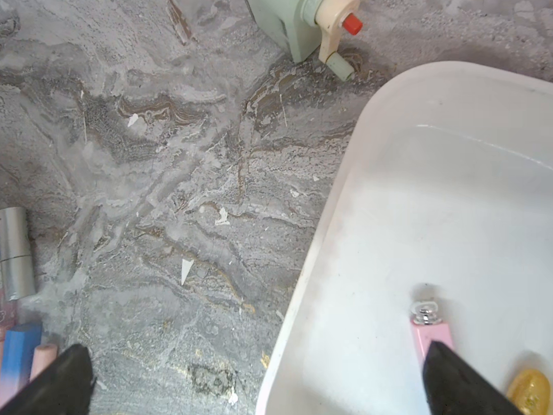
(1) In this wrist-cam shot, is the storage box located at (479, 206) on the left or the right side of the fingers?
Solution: For the storage box located at (479, 206), it's right.
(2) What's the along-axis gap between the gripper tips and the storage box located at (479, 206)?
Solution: 14.0 cm more.
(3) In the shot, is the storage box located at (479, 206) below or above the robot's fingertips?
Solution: In the shot, the storage box located at (479, 206) is above the robot's fingertips.
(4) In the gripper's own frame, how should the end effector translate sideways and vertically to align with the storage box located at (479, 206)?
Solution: Shift 14.9 cm right and 4.0 cm down.
